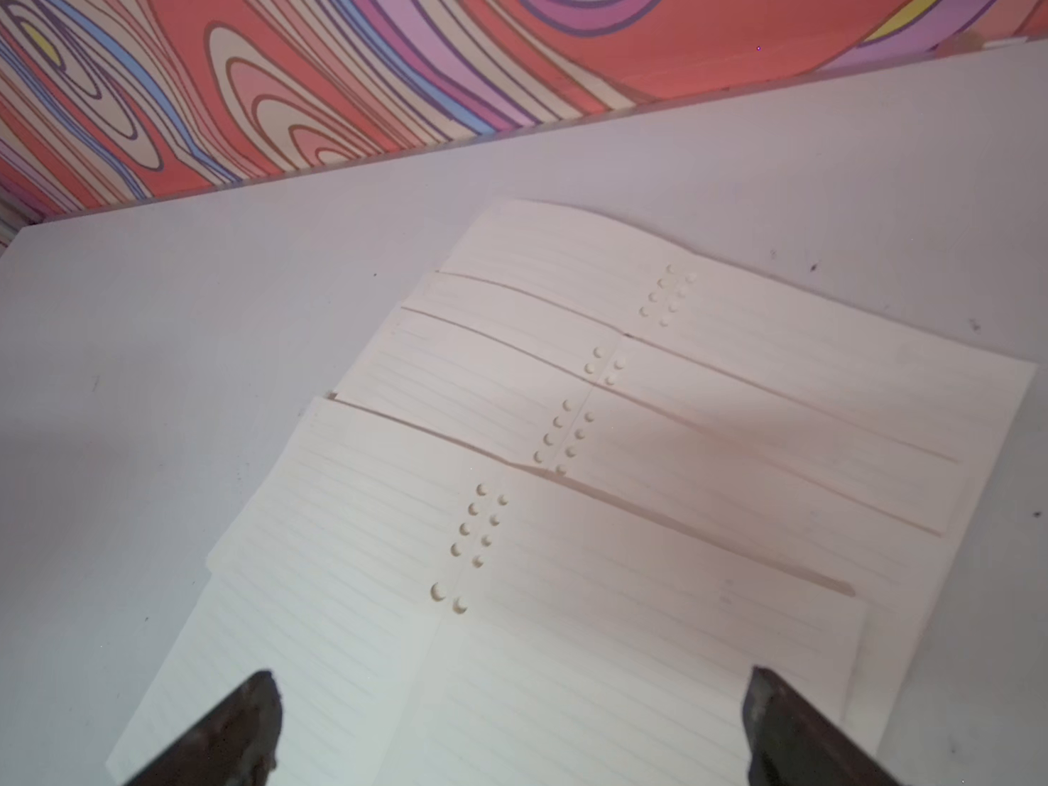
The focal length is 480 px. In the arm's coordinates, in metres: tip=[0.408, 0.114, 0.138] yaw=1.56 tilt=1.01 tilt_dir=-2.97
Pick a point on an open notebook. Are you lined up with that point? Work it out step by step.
Open notebook: pixel (741, 457)
Going straight down, the gripper lands at: (597, 708)
Gap right in the picture ≈ 0.074 m
Gap up in the picture ≈ 0.095 m
Picture right, in the arm's axes = (cos(yaw), sin(yaw)) = (cos(1.56), sin(1.56)) = (0.011, 1.000)
Picture up, in the arm's axes = (-sin(yaw), cos(yaw)) = (-1.000, 0.011)
Move = gap right × picture right + gap up × picture up = 0.074 × (0.011, 1.000) + 0.095 × (-1.000, 0.011) = (-0.094, 0.075) m
New position = tip + move = (0.408, 0.114) + (-0.094, 0.075) = (0.314, 0.189) m
Length of the move = √((-0.094)² + 0.075²) = 0.120 m
Lined up (within 0.02 m)? 0.120 ≥ 0.02, so no
